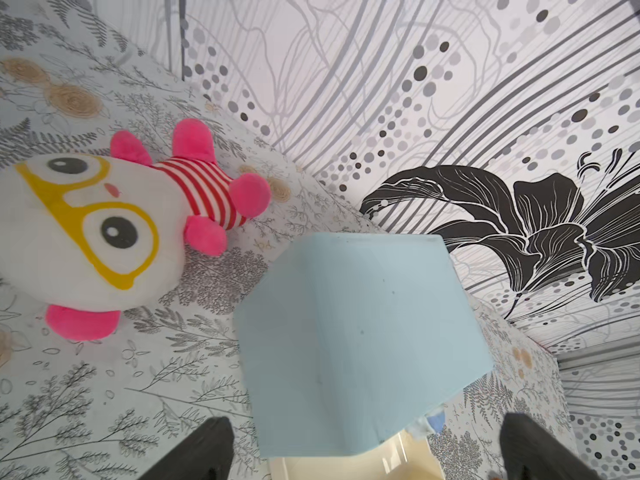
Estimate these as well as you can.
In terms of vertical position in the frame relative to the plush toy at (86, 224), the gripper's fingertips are further down.
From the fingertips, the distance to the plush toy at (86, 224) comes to 22.4 centimeters.
